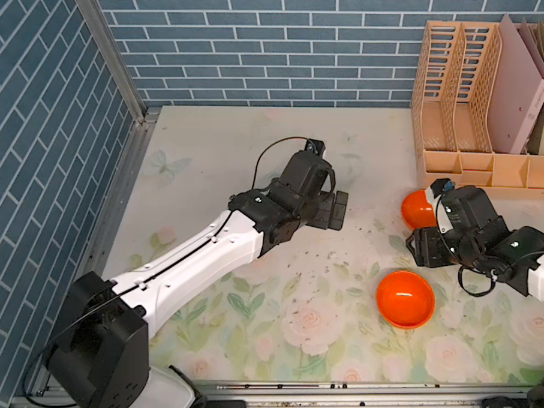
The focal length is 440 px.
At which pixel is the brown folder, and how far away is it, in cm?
(542, 141), 98.8 cm
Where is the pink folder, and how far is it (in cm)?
(523, 88), 89.5 cm
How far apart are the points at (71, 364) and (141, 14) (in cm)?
81.5
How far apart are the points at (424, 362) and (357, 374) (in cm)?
12.9
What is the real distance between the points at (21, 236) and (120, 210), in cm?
25.2
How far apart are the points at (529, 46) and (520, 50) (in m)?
0.018
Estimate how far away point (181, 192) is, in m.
1.098
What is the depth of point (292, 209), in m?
0.633
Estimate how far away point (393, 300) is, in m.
0.863
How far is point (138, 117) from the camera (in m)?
1.253
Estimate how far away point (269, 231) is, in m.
0.576
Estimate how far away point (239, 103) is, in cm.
126.3
